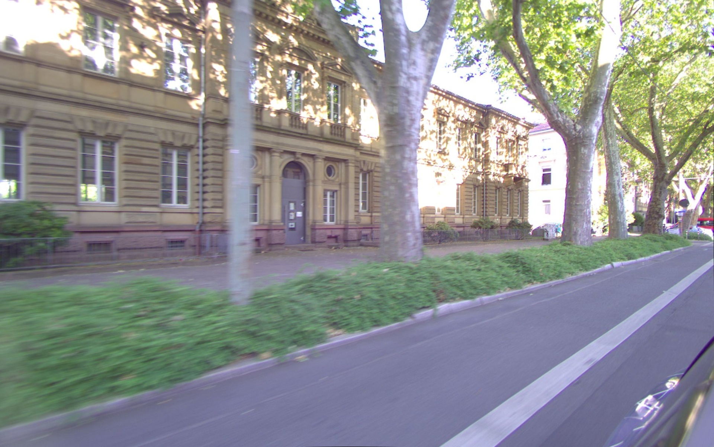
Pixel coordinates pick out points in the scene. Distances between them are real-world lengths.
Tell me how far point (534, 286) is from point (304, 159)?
39.1 feet

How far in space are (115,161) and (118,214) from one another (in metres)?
1.85

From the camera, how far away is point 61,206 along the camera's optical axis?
11.9m

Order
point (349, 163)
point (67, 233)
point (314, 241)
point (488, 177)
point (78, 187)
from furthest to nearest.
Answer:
point (488, 177)
point (349, 163)
point (314, 241)
point (78, 187)
point (67, 233)

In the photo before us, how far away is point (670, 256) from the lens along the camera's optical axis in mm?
16313

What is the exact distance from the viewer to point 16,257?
9.08m

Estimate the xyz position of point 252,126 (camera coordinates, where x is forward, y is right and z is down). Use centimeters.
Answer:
(460, -124, -111)

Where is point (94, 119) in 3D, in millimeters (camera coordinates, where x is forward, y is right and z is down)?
(12473, -8718, -3252)

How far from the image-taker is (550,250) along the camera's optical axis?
12.1 metres

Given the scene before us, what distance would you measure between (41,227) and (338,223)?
38.9ft

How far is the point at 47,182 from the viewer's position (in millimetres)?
11708

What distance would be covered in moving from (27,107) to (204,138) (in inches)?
210

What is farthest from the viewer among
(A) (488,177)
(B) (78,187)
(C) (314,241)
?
(A) (488,177)

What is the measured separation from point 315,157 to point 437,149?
11.2 metres

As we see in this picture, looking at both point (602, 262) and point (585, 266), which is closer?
point (585, 266)

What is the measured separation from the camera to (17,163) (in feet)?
37.9

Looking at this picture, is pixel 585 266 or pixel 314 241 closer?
pixel 585 266

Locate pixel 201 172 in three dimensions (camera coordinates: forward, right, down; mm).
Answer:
(14762, -6036, -1810)

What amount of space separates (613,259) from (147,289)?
14184 millimetres

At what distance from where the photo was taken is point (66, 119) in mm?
11996

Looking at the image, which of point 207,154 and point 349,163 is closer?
point 207,154

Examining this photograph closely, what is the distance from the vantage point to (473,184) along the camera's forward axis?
94.7ft

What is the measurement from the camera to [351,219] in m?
19.1
